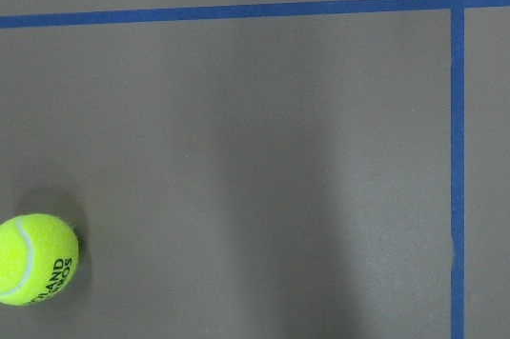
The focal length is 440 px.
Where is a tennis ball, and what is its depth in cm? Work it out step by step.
Location: (39, 245)
Edges: (39, 213), (39, 301)
Apparent size = 301 - 213 = 88 px
Physical size ≈ 6.6 cm
Distance from the camera = focal length * physical size / apparent size = 440 * 6.6 / 88 = 33.0 cm
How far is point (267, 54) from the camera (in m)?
0.35
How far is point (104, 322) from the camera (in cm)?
38.0
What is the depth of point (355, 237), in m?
0.35
